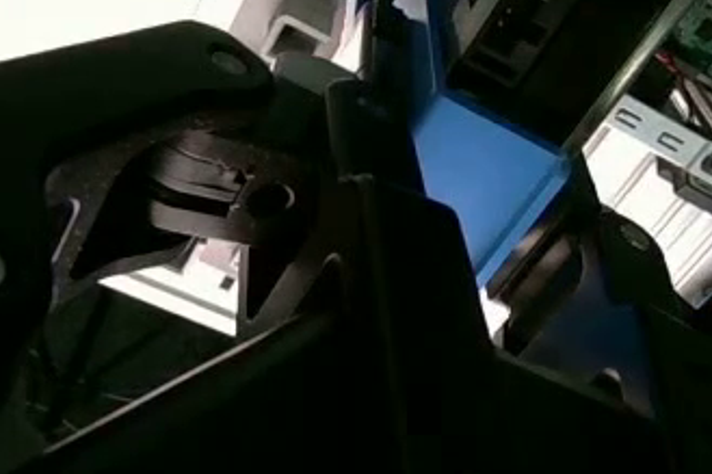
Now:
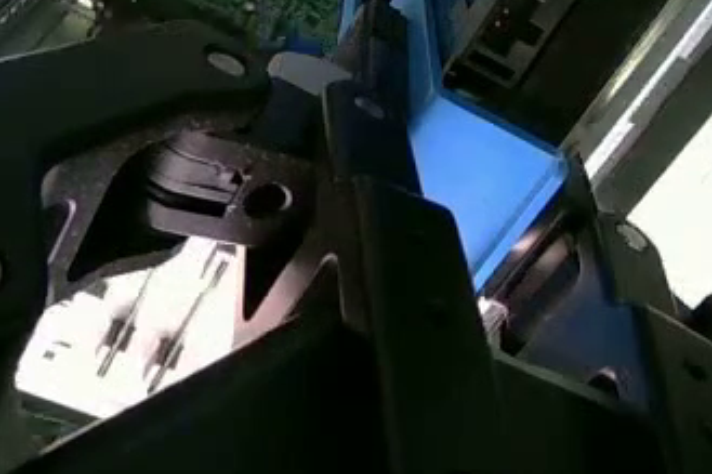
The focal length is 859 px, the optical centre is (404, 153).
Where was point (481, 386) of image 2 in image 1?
on the gripper
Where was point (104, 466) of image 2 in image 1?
on the gripper
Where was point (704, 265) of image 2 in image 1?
out of view
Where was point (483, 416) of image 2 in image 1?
on the gripper
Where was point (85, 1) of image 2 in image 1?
out of view
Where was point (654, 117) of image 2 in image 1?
out of view
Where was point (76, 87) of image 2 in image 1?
on the gripper
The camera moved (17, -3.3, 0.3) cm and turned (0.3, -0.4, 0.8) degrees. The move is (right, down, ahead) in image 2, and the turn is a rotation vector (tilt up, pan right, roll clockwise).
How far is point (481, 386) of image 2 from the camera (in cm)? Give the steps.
In image 1: it moves with the camera, so can't triangulate
Estimated depth ~ 7.8 cm
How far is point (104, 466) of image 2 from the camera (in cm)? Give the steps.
In image 1: it moves with the camera, so can't triangulate
Estimated depth ~ 6.3 cm
